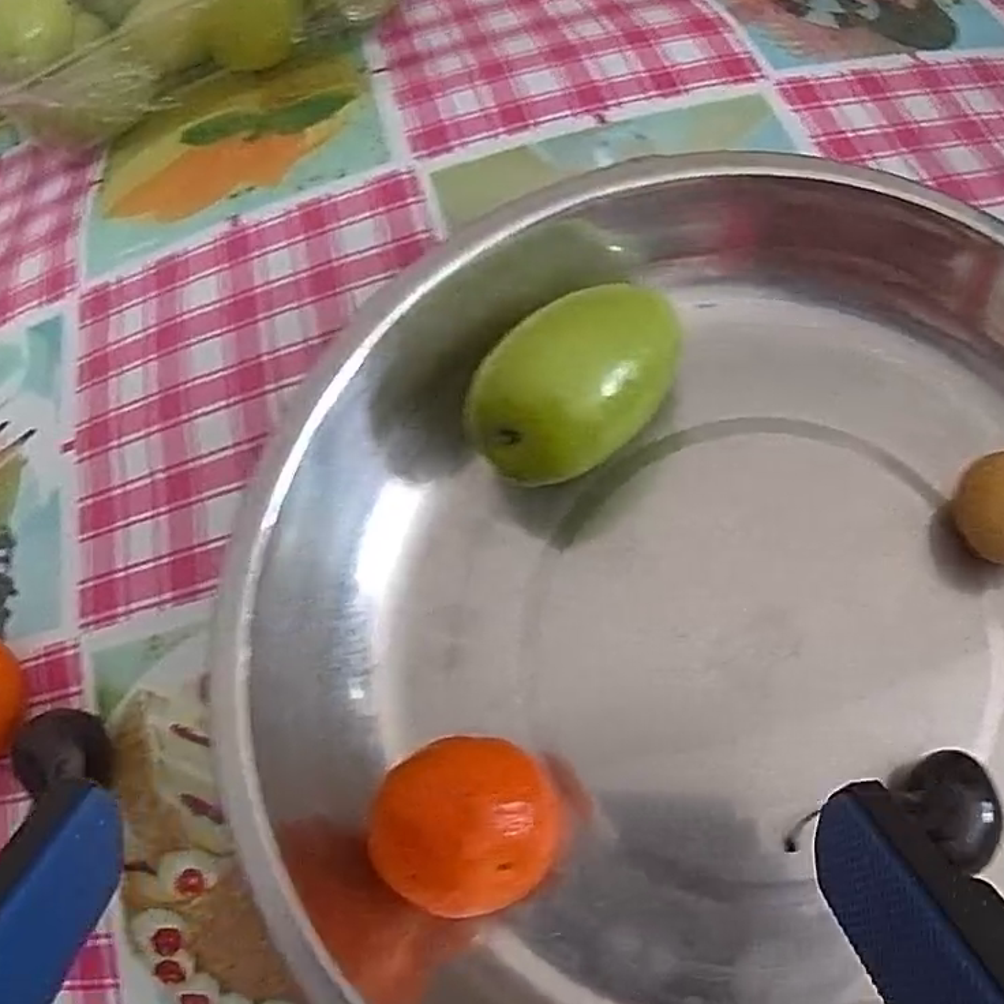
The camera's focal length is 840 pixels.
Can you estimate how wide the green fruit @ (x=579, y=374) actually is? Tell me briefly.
About 1.4 in, judging by the image.
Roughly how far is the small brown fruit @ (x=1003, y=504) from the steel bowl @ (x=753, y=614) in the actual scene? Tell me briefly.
About 2.5 in apart.
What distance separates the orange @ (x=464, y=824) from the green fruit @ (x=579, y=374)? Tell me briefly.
Estimated: 3.8 in.
